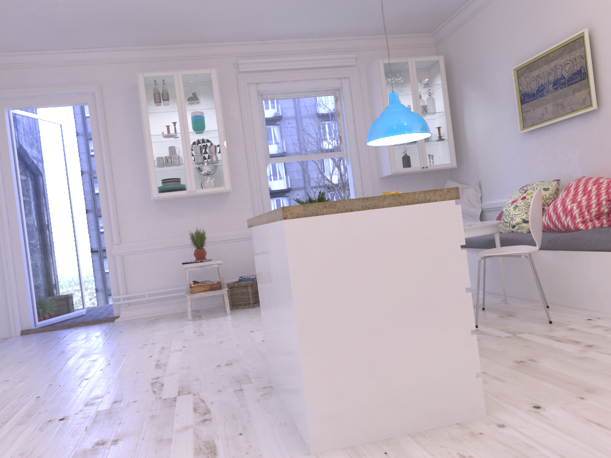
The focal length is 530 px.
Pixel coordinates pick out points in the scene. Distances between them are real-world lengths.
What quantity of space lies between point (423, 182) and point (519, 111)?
66.1 inches

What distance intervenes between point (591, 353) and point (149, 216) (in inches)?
179

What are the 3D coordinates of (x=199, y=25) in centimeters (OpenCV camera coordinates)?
(-108, -207, 540)

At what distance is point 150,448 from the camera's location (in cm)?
201

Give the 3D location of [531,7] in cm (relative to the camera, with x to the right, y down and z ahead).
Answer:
(203, -199, 476)

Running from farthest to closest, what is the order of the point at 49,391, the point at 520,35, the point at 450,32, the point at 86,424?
the point at 450,32 → the point at 520,35 → the point at 49,391 → the point at 86,424

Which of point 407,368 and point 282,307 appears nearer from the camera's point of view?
point 407,368

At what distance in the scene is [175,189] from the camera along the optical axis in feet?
18.0

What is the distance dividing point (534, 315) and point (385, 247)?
212 cm

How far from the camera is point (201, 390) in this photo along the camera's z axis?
8.83 feet

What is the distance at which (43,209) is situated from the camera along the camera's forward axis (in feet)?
20.0

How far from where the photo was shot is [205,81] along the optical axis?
18.3ft

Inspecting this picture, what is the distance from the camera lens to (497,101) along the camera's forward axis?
5.42 m

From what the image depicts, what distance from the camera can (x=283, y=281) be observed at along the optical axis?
1.94 metres

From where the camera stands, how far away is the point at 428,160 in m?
6.07

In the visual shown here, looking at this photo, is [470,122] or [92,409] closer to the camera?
[92,409]

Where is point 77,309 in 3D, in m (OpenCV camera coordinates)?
(-2.78, 0.98, 6.47)

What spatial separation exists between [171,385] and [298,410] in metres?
1.15

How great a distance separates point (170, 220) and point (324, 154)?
197 cm

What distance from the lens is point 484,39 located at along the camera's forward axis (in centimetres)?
552

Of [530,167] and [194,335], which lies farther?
[530,167]

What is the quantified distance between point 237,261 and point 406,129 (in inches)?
103

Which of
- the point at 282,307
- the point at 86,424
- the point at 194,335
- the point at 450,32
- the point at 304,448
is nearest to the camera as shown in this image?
the point at 304,448
